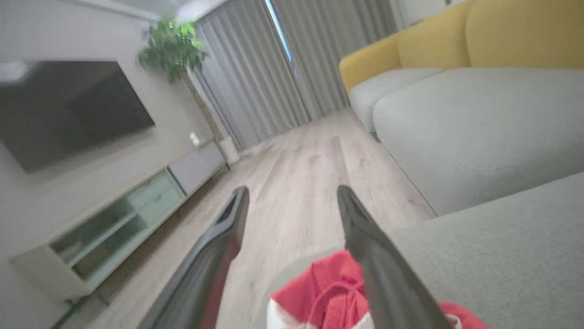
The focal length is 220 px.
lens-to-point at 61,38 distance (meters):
1.78
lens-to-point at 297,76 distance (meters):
3.41
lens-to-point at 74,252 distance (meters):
1.28
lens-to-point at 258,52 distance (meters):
3.33
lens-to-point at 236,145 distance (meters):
3.96
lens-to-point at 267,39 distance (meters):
3.25
